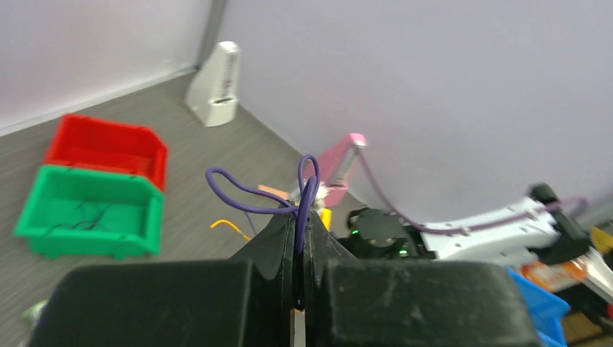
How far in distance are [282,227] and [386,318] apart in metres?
0.081

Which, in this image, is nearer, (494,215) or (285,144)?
(494,215)

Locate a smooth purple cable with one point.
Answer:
(245, 207)

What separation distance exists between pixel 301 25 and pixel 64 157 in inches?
22.77

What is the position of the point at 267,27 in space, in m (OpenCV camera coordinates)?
(-0.103, -0.381, 0.809)

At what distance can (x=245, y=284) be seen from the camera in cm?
3.5

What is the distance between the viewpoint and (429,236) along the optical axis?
0.466 meters

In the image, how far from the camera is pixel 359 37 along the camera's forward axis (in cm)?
72.2

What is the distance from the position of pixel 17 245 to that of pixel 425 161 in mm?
822

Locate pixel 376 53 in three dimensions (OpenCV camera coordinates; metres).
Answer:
(0.162, -0.281, 0.723)

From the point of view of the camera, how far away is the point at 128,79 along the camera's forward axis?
2.453 ft

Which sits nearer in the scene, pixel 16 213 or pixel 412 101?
pixel 16 213

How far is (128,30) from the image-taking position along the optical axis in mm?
662

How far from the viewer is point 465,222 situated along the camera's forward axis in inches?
18.48

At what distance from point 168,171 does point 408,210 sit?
639 mm

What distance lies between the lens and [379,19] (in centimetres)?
68.5

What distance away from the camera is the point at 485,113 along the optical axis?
683mm

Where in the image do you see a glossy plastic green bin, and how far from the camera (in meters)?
(94, 232), 0.448 meters
